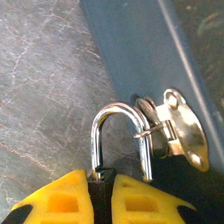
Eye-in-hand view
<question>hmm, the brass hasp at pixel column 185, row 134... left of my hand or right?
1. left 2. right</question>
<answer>2</answer>
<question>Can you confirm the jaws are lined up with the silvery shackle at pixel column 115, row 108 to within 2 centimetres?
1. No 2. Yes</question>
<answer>1</answer>
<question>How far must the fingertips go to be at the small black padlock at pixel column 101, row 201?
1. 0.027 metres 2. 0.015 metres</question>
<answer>1</answer>
